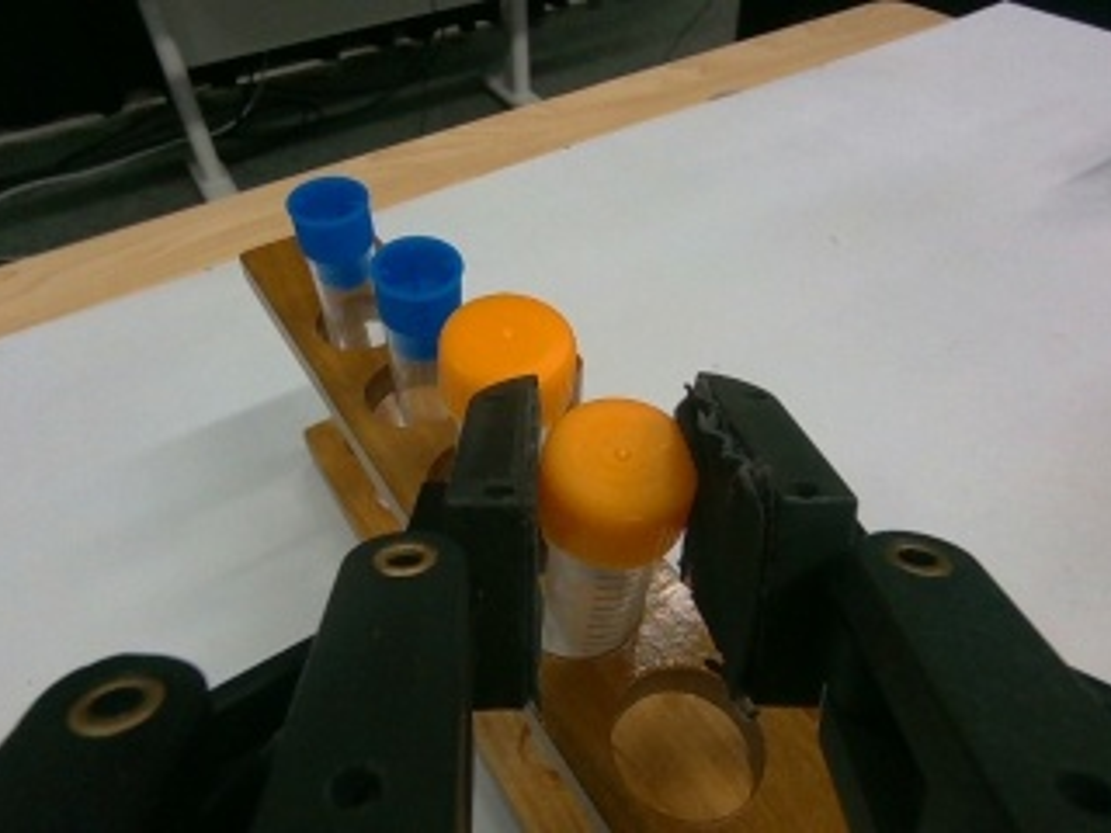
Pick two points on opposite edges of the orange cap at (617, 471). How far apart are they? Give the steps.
Actual span: about 1.9 cm
Endpoints: (617, 400), (617, 567)
Span in pixels = 567 - 400 = 167 px
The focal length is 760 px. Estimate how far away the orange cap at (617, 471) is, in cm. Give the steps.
Depth = focal length * actual span / span in pixels = 760 * 1.9 / 167 = 8.6 cm
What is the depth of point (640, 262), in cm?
34.4
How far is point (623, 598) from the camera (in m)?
0.095
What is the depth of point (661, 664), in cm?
11.1
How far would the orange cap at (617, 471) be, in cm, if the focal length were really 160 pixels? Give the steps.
Depth = focal length * actual span / span in pixels = 160 * 1.9 / 167 = 1.8 cm
